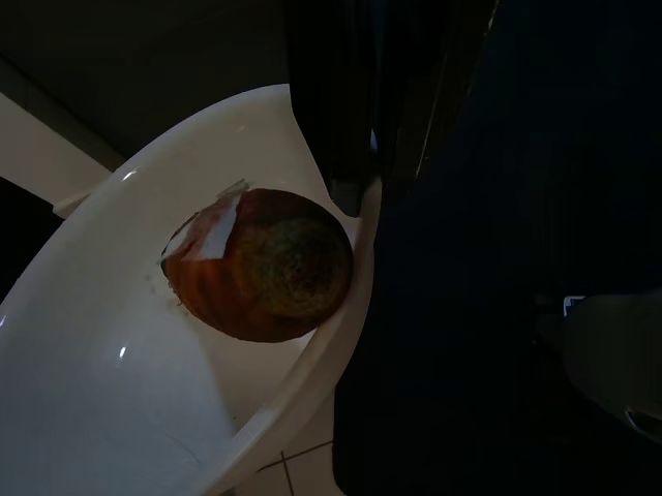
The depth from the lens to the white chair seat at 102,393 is 167 mm.
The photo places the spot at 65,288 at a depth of 180 mm.
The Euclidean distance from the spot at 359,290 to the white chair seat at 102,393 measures 125 mm.
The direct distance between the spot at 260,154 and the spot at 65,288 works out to 102 mm.
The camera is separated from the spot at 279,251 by 99 mm.
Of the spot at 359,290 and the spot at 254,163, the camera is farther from the spot at 254,163.
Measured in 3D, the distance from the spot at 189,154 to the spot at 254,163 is 31 mm.
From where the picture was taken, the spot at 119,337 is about 182 mm away.
